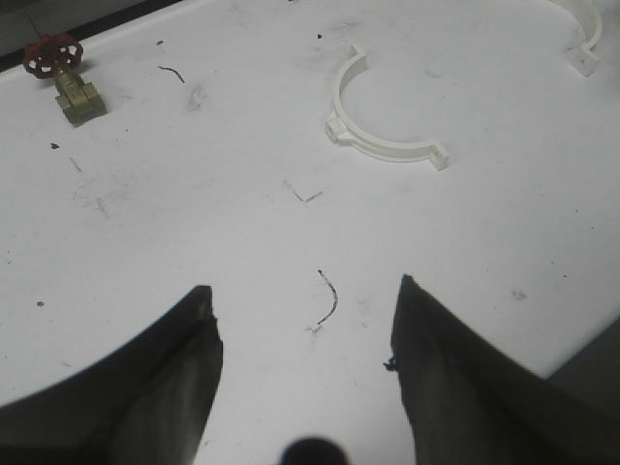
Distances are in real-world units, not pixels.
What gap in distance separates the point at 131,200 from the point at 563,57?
0.428 meters

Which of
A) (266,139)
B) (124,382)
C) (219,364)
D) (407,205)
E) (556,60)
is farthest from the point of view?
(556,60)

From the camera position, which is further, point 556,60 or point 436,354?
point 556,60

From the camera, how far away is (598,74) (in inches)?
18.15

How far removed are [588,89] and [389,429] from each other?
360 mm

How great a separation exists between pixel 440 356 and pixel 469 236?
0.992 feet

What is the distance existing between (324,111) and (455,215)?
5.96 inches

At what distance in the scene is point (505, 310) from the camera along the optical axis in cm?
34.7

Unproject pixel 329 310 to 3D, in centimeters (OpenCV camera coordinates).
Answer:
(1.4, 7.3, 34.7)

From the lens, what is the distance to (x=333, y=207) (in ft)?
1.273

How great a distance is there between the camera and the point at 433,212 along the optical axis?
38.6 centimetres

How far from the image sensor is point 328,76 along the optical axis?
0.460 metres

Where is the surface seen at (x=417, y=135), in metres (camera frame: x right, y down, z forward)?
(0.095, -0.068, 0.423)

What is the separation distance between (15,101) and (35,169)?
0.276 ft

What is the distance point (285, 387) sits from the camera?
0.320 metres

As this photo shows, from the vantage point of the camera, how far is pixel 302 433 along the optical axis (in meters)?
0.307

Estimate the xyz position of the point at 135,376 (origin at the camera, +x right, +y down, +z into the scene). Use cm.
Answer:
(-2.8, 2.6, 7.6)

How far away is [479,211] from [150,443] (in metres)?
0.352

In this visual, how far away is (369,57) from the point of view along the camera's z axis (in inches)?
18.58

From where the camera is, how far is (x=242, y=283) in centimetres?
35.7

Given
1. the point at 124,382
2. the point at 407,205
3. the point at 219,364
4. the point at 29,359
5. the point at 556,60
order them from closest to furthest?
the point at 124,382
the point at 219,364
the point at 29,359
the point at 407,205
the point at 556,60

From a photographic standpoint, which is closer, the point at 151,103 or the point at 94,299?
the point at 94,299

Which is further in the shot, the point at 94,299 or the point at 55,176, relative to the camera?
the point at 55,176
